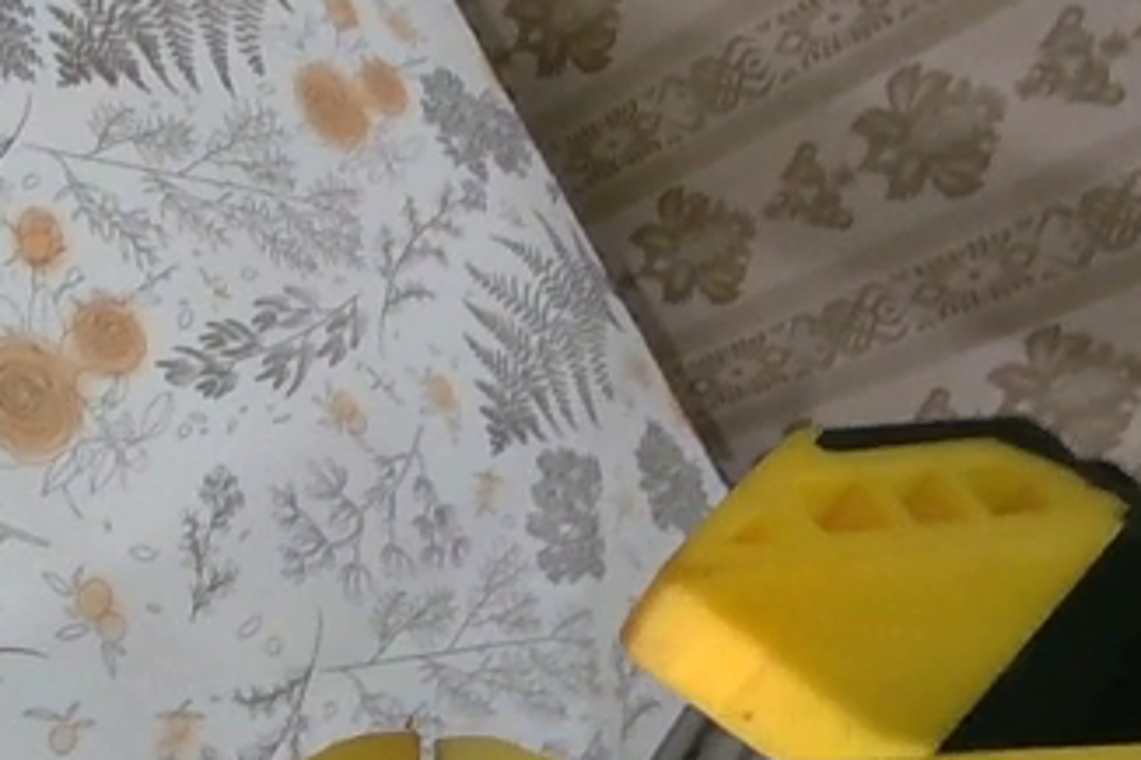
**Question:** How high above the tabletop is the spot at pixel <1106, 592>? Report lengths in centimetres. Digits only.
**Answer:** 29.1

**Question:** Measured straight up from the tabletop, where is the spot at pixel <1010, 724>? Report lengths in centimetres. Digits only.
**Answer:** 27.2

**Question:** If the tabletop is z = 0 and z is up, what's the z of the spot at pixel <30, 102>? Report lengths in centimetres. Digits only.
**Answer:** 0.0

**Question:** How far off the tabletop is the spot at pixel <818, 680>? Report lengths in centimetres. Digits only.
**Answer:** 26.2

